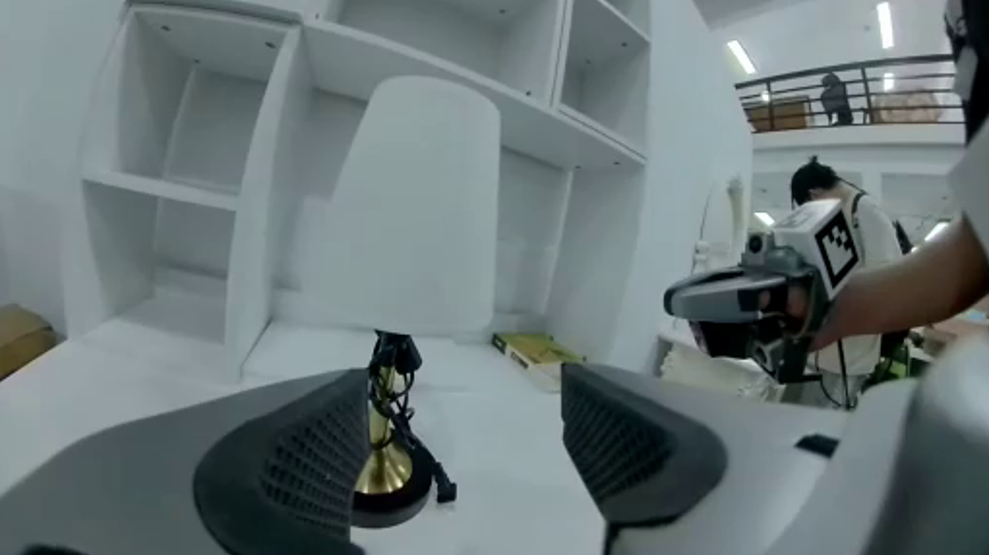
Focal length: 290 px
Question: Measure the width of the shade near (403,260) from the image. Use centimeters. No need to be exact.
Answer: approximately 11 cm

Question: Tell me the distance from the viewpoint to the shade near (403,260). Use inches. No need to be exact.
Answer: approximately 7 in

